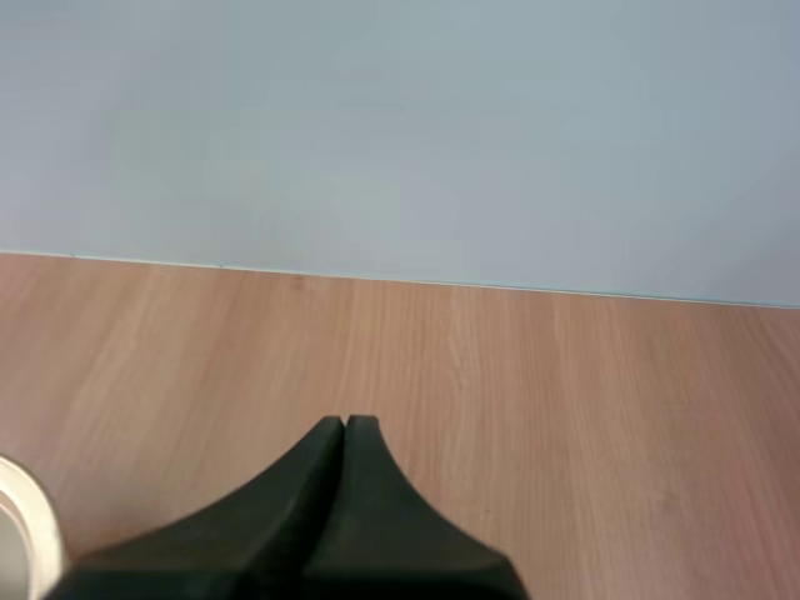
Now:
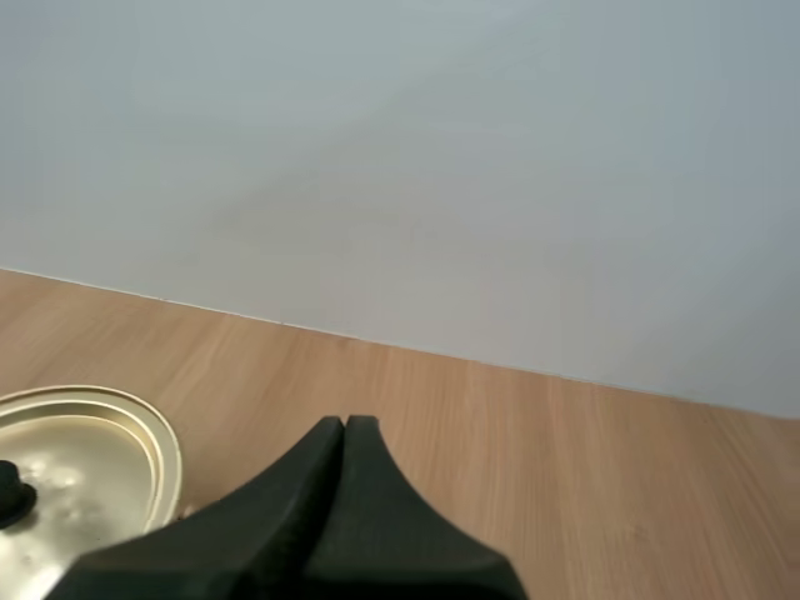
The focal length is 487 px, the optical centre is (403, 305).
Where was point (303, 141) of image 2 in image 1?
[161, 23]
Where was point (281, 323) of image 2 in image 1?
[221, 264]
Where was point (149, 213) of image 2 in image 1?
[3, 152]
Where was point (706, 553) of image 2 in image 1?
[752, 515]
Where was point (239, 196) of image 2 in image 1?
[108, 117]
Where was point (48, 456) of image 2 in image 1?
out of view
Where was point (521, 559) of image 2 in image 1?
[525, 554]
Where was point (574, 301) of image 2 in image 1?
[584, 203]
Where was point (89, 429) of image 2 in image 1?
out of view
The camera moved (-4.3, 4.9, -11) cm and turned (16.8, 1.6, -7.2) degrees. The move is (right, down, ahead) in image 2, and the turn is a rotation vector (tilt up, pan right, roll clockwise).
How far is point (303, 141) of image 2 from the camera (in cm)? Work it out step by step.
In image 1: (161, 23)
Lens distortion: small
Without the rotation = (161, 23) rotated by (-16.8, -1.6, 7.2) degrees = (199, 163)
Parallax in x = 199 − 303 = -104 px
Pixels from centre = 199 − 403 = -204 px
Depth = (focal length × move right − pixels from centre × move ahead) / parallax = (487 × (-4.3) − (-204) × (-11)) / (-104) = (-2094.1 − 2244) / (-104) = -4338.1 / (-104) = 41.7 cm
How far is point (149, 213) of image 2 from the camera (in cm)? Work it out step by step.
In image 1: (3, 152)
Lens distortion: small
Without the rotation = (3, 152) rotated by (-16.8, -1.6, 7.2) degrees = (18, 250)
Parallax in x = 18 − 149 = -131 px
Pixels from centre = 18 − 403 = -385 px
Depth = (focal length × move right − pixels from centre × move ahead) / parallax = (487 × (-4.3) − (-385) × (-11)) / (-131) = (-2094.1 − 4235) / (-131) = -6329.1 / (-131) = 48.3 cm
